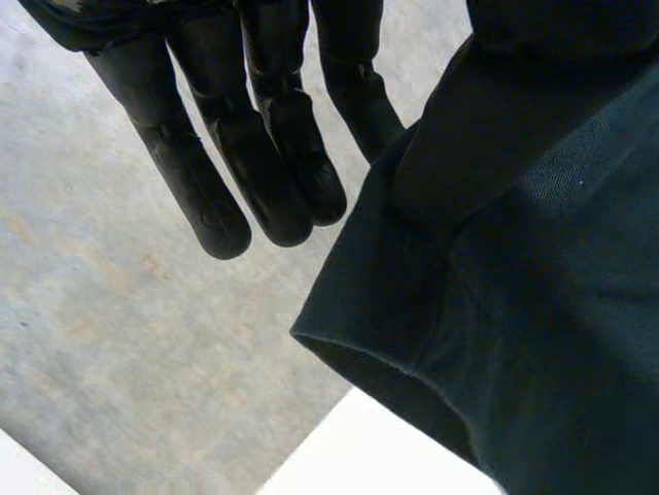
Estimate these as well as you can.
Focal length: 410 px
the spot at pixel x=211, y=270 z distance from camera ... 69.3 centimeters
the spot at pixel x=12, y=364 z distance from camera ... 61.5 centimeters
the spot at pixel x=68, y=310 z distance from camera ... 63.5 centimeters
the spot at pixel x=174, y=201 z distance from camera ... 68.0 centimeters
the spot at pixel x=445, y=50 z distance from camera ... 81.8 centimeters
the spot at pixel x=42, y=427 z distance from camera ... 62.3 centimeters
